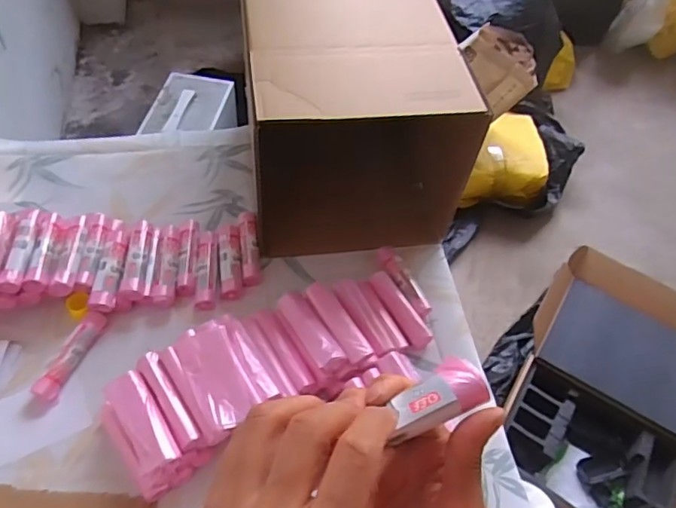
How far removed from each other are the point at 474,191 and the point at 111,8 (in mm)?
1387

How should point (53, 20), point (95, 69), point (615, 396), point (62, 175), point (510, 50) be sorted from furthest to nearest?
point (95, 69), point (53, 20), point (510, 50), point (615, 396), point (62, 175)

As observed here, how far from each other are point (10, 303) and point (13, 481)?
224mm

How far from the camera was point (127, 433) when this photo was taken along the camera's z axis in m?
0.601

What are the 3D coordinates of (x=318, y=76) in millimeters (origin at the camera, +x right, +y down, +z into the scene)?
(-25, -222, 693)

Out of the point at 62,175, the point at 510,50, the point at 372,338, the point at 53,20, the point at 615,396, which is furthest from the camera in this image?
the point at 53,20

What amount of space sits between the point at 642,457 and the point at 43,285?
1.143 m

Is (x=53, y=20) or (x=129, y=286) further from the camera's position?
(x=53, y=20)

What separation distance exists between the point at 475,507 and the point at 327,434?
0.105 metres

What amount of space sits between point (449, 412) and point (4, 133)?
4.202ft

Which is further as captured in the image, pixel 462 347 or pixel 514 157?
pixel 514 157

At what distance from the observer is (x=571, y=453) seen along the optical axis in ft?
3.818

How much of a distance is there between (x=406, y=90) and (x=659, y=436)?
94.8cm

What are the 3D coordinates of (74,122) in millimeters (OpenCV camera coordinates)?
(-759, -378, 1592)

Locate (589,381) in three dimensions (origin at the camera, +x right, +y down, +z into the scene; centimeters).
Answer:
(55.0, 27.7, 120.8)

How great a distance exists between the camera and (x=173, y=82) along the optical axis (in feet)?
4.303

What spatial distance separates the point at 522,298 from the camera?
4.467ft

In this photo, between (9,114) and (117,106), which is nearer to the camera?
(9,114)

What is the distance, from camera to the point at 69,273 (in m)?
0.715

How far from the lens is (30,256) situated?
712 millimetres

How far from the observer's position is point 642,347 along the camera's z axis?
1.200 metres

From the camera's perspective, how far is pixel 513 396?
1173mm

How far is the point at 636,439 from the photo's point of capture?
118.6 centimetres
